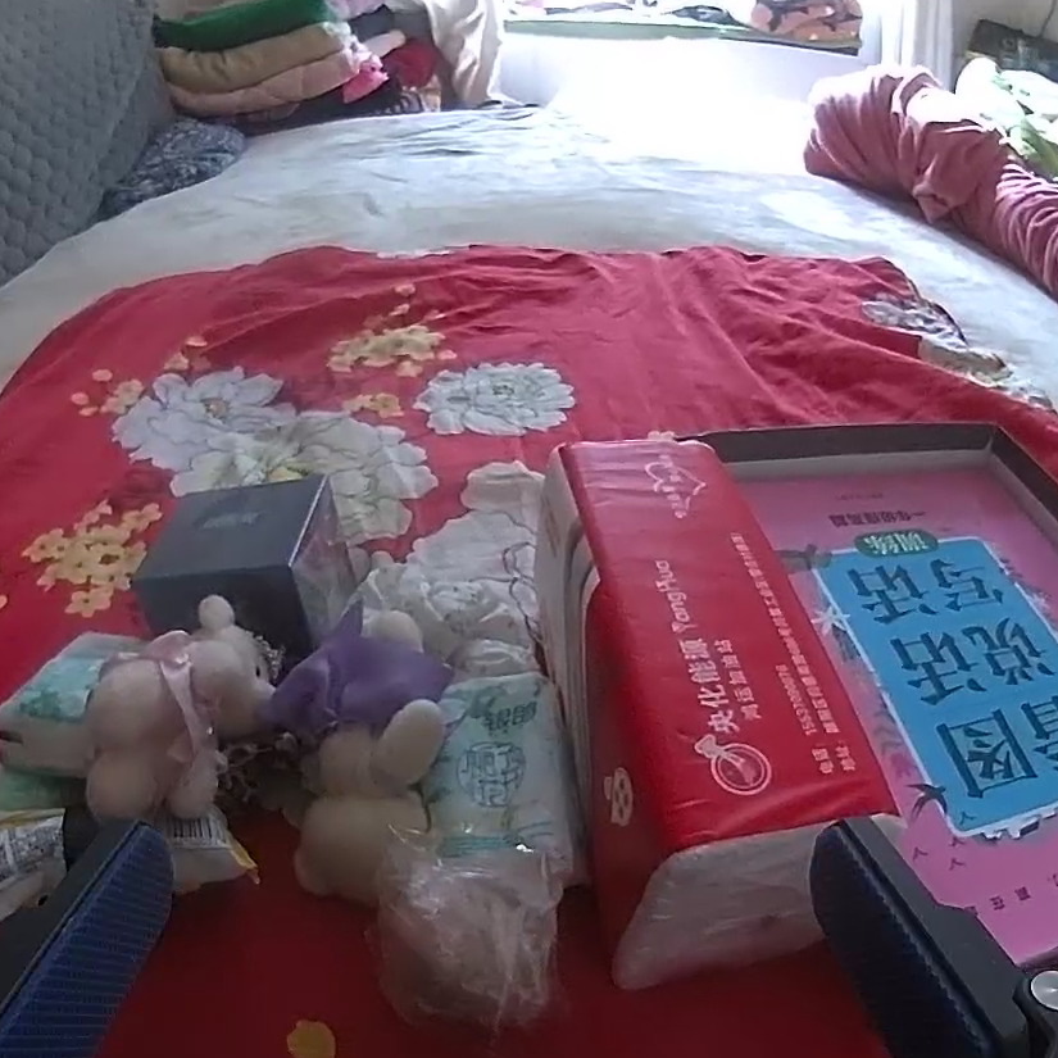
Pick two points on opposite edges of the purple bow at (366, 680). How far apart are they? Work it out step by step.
Actual size: about 4.7 cm
Edge pixels: (309, 741), (402, 644)
Size in the image = sqrt((402 - 309)^2 + (741 - 644)^2) = 134 px
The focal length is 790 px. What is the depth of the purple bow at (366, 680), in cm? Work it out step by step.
Distance from the camera = focal length * actual size / size in the image = 790 * 4.7 / 134 = 27.7 cm
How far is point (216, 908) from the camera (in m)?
0.251
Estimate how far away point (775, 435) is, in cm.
40.9
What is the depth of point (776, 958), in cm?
23.2
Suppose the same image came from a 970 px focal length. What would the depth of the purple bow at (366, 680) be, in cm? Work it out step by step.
Distance from the camera = focal length * actual size / size in the image = 970 * 4.7 / 134 = 34.0 cm
